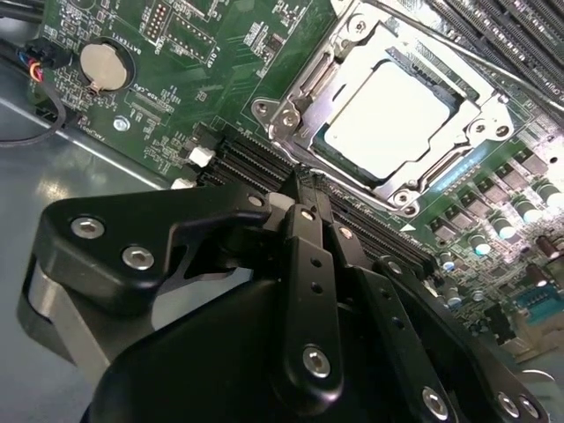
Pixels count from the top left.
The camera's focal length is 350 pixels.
What's the camera depth reading for the pale square cpu at pixel 383,119? Round it.
=> I'd estimate 15 cm.
How far from the camera would you say the silver cpu cover at pixel 352,168 is? Round it.
=> That's 17 cm.
How much distance separates the camera from point 386,264? Round it.
=> 12 cm from the camera.
Find the depth of point 207,189. Round it.
=> It's about 10 cm away.
Which has the lower depth value, point 397,284 or point 94,369?
=> Point 94,369 sits closer.
